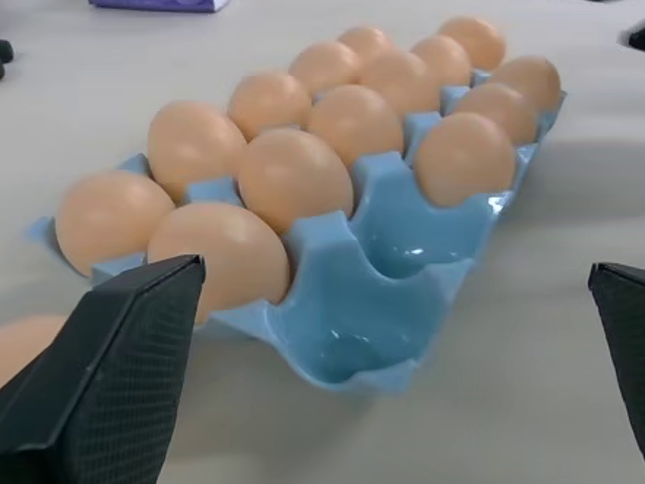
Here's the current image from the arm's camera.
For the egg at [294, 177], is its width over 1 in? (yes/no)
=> Yes.
